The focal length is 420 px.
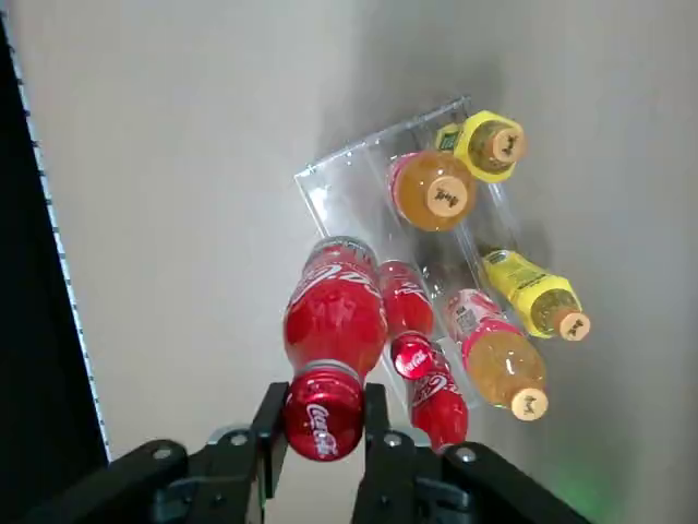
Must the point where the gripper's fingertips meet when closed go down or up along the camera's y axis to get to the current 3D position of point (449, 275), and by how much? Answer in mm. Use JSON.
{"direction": "up", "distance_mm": 40}

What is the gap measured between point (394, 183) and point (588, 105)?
0.365 metres

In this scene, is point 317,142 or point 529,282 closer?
point 529,282

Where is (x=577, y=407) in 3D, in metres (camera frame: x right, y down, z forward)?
(0.357, 0.220, 0.661)

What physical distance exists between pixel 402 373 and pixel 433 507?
185 mm

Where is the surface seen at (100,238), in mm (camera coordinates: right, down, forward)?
(-367, -43, 617)

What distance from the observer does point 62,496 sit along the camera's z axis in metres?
0.089

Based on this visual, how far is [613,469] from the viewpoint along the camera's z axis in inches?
27.04

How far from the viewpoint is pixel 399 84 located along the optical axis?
0.554 metres

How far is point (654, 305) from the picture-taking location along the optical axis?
0.616 metres

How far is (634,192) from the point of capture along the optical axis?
578mm

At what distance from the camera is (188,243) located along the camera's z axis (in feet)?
2.017

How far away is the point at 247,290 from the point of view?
2.068ft

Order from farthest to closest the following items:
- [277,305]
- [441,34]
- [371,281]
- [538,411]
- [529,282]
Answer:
[277,305]
[441,34]
[529,282]
[538,411]
[371,281]

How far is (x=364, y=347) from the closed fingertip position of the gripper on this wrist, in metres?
0.031

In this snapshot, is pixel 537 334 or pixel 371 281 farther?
pixel 537 334

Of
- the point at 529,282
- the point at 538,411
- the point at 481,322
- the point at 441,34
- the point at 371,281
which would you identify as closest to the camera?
the point at 371,281

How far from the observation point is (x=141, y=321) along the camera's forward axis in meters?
0.648

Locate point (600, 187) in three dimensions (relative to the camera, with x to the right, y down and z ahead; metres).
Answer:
(0.343, -0.111, 0.578)

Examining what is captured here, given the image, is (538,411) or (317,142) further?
(317,142)

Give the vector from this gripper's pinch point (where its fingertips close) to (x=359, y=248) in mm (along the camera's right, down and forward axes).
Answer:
(13, -63, 99)

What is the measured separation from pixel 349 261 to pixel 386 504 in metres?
0.155

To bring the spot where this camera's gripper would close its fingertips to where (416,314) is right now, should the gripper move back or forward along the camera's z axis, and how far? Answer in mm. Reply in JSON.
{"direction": "forward", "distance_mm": 171}

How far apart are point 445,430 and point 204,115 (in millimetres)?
493

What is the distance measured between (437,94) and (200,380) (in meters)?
0.551

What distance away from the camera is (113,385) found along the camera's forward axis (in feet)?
2.222

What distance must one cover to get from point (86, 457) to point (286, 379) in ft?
1.197
